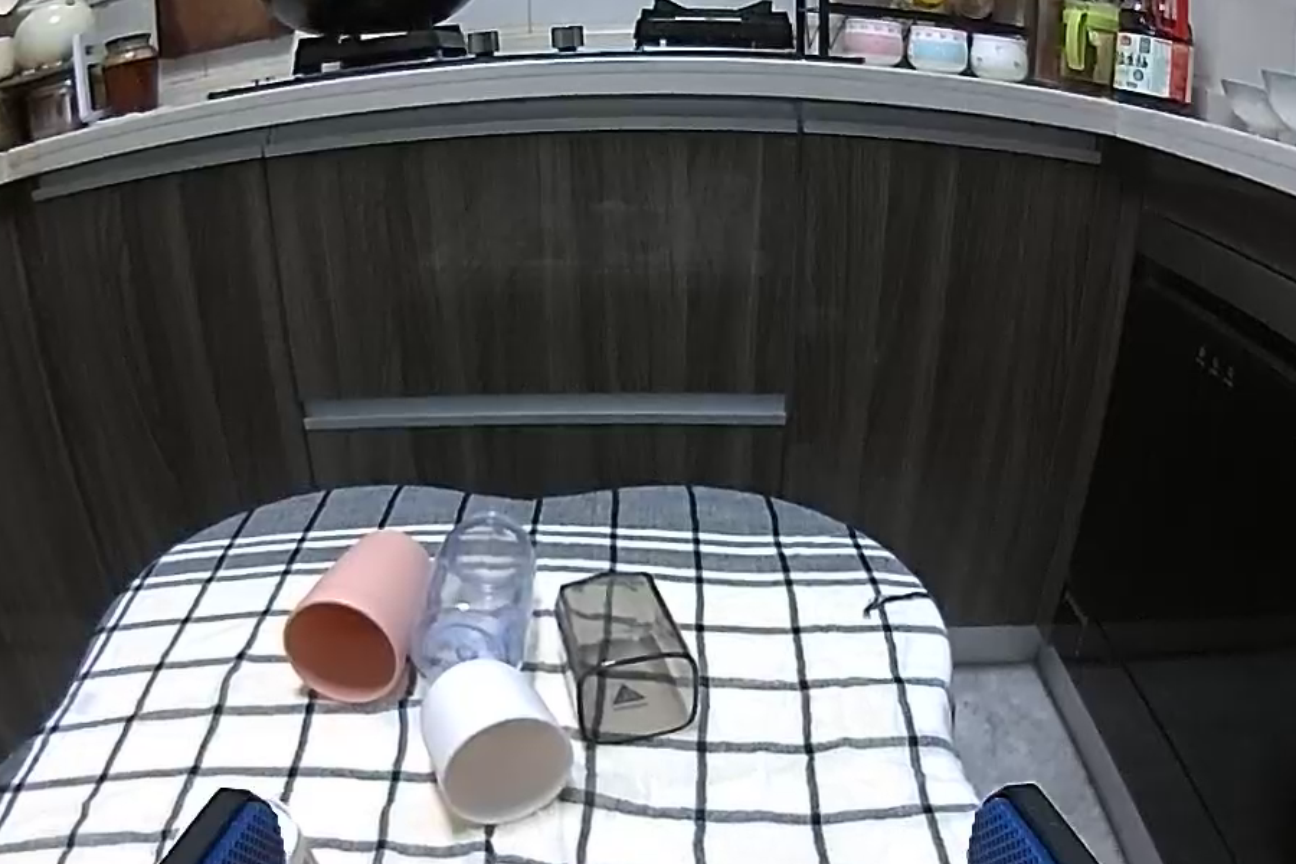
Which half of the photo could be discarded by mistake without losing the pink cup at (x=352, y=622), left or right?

Right.

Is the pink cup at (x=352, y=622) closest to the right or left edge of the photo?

Left.

